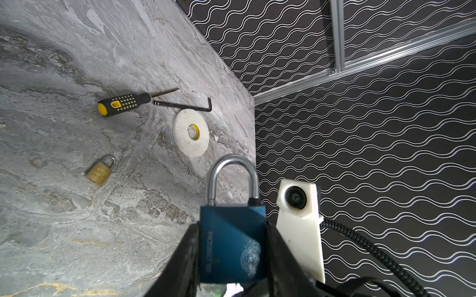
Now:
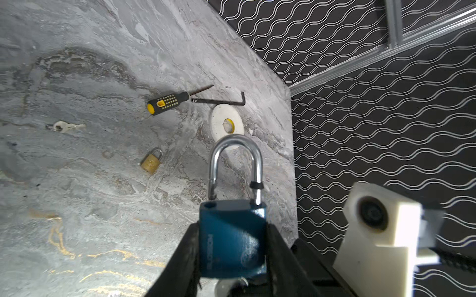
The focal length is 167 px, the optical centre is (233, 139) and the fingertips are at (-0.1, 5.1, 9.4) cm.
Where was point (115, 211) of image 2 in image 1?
[45, 233]
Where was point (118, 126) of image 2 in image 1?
[57, 128]
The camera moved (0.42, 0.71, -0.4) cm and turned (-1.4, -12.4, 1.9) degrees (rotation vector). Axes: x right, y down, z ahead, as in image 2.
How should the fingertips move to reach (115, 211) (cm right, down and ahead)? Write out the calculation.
Match in image 1: (45, 233)
Lens distortion: small
Without the rotation = (45, 233) rotated by (1.4, 12.4, -1.9) degrees = (116, 216)
Parallax in y = 216 - 211 = 5 px, too small to triangulate
Depth: about 25.0 cm
Right of the camera: about -17.8 cm
Down from the camera: about 10.2 cm
From the fingertips = (right, down, depth) - fingertips = (-17.8, 10.2, 25.0) - (-0.1, 5.1, 9.4) = (-17.7, 5.1, 15.6) cm
Between the fingers? no
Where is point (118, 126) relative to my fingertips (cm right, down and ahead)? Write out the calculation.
Match in image 1: (57, 128)
Lens distortion: small
Without the rotation = (57, 128) rotated by (1.4, 12.4, -1.9) degrees = (119, 130)
Parallax in y = 130 - 126 = 4 px, too small to triangulate
Depth: about 27.3 cm
Right of the camera: about -18.8 cm
Down from the camera: about -1.9 cm
From the fingertips = (right, down, depth) - fingertips = (-18.8, -1.9, 27.3) - (-0.1, 5.1, 9.4) = (-18.7, -7.0, 17.9) cm
Between the fingers? no
